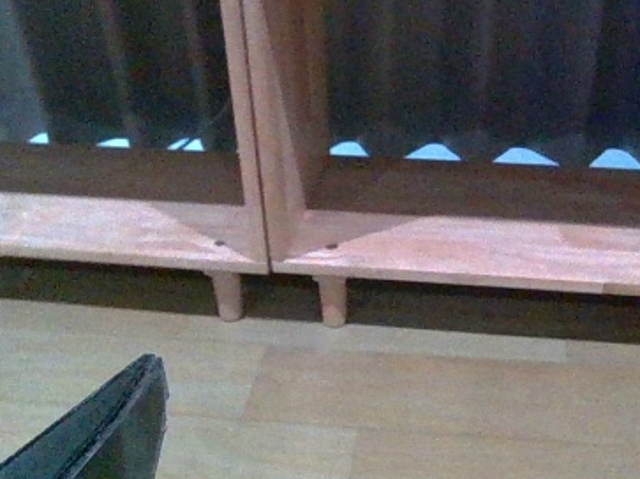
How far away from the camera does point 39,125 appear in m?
1.148

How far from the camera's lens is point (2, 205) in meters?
1.034

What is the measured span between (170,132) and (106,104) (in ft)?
0.339

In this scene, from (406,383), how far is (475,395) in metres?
0.083

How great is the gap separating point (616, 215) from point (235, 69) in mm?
537

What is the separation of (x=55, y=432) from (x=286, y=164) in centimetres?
78.2

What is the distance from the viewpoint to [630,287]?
0.815m

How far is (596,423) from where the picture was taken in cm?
77.3

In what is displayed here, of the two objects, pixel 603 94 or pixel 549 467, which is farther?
pixel 603 94

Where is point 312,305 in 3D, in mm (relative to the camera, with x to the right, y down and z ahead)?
(-8, 89, 963)

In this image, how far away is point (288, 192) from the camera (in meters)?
0.884

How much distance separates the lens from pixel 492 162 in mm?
1035

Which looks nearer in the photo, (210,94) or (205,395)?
(205,395)

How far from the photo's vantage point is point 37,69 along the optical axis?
3.601ft

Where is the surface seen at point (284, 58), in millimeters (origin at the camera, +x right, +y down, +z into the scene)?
(-38, -203, 791)

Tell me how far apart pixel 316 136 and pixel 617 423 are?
524 millimetres

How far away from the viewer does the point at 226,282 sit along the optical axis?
93.4 cm

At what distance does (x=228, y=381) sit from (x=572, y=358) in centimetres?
42.4

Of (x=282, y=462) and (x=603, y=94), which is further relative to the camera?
(x=603, y=94)

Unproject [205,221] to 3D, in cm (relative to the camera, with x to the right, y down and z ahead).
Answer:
(-15.2, -2.5, 96.7)

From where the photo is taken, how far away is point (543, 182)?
0.993m
